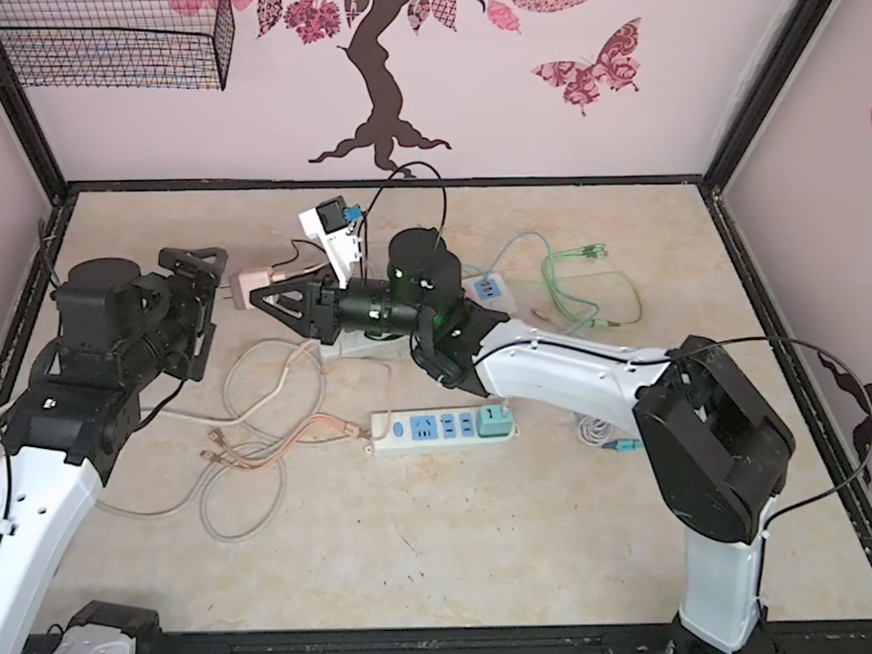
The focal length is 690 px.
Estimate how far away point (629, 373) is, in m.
0.54
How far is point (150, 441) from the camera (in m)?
0.94
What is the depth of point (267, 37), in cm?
106.4
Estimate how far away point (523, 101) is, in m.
1.18
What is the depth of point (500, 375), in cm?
64.3
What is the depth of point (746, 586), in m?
0.58
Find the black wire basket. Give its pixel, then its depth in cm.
(144, 12), 96.8 cm
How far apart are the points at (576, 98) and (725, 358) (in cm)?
74.0
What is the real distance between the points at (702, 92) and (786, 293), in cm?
35.8
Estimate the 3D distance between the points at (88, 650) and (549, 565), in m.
0.52
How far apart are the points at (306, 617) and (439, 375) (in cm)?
34.7
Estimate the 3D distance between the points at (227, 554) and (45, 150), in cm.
74.1
